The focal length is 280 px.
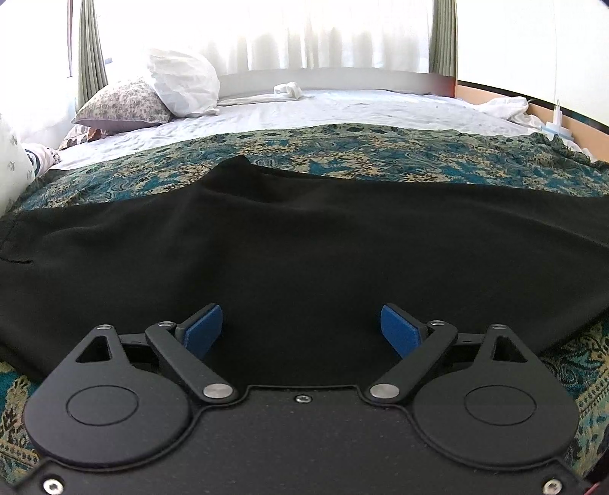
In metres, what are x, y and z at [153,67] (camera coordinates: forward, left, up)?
(0.762, 0.528, 0.607)

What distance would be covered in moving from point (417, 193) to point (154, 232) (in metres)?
0.257

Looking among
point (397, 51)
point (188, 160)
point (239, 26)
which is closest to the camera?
point (188, 160)

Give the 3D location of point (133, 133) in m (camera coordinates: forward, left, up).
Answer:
(0.777, 0.565, 0.354)

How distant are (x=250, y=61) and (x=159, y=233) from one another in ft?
4.994

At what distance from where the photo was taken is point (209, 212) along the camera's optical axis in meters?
0.240

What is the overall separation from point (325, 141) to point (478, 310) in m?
0.402

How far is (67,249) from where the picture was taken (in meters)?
0.203

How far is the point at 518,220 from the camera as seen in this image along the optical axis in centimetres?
23.4

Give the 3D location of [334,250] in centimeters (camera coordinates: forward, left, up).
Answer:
(20.5, -2.3, -0.7)

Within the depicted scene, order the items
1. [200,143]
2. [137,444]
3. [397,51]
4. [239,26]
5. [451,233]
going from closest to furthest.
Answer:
[137,444] → [451,233] → [200,143] → [239,26] → [397,51]

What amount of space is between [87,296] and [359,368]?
0.186 m

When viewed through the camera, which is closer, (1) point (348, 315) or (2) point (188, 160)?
(1) point (348, 315)

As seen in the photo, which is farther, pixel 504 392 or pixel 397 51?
pixel 397 51

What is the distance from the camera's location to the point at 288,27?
1.274 meters

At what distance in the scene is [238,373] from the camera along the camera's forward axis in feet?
0.399

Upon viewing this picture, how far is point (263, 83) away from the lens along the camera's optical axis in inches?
56.52

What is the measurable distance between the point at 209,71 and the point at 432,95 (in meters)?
1.249

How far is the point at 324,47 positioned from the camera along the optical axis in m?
1.365

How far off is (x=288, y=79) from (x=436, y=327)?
1656mm

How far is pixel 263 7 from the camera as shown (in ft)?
3.909

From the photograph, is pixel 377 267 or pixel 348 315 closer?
pixel 348 315

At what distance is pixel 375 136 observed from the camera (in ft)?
1.700
